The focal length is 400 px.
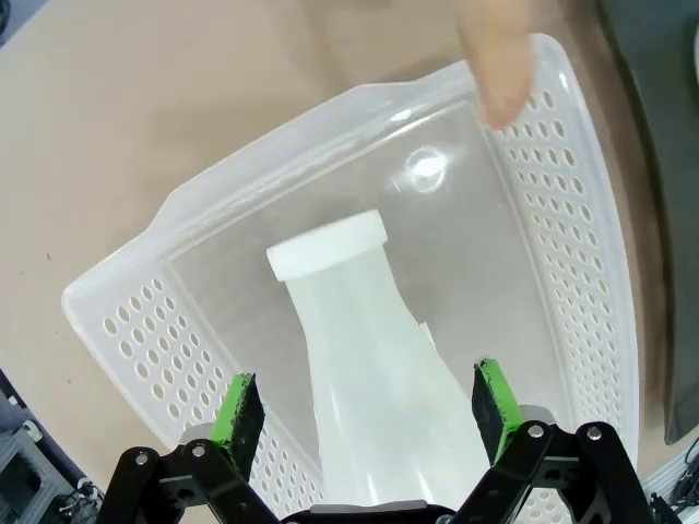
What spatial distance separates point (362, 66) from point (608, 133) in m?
0.149

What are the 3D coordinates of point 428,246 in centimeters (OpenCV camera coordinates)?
(4.2, -1.1, 20.5)

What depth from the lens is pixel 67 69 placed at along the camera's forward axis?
0.164 meters

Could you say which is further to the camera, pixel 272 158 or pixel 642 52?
pixel 642 52

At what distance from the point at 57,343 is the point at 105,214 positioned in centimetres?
10.7

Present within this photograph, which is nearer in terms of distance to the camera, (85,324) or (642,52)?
(85,324)

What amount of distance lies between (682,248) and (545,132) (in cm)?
17.9

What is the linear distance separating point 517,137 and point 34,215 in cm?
27.7

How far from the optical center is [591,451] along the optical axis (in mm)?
82

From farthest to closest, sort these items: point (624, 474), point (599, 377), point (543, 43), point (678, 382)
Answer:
point (678, 382) → point (599, 377) → point (543, 43) → point (624, 474)

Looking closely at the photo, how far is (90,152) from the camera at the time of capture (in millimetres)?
181

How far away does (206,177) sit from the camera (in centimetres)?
11.5

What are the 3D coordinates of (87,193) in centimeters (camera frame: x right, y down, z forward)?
(-14.9, -4.2, 18.8)

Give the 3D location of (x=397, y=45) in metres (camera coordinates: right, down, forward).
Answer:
(0.024, -0.110, 0.174)

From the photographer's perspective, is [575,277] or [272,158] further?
[575,277]

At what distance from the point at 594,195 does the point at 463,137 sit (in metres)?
0.079

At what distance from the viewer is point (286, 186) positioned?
0.192m

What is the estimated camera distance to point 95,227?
0.195m

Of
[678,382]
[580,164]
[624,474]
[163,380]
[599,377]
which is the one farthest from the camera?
[678,382]

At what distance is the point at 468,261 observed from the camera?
20.9 cm

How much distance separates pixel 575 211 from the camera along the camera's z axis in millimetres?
147

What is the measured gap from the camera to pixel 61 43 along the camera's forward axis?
158 millimetres

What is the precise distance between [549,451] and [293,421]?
0.182 m
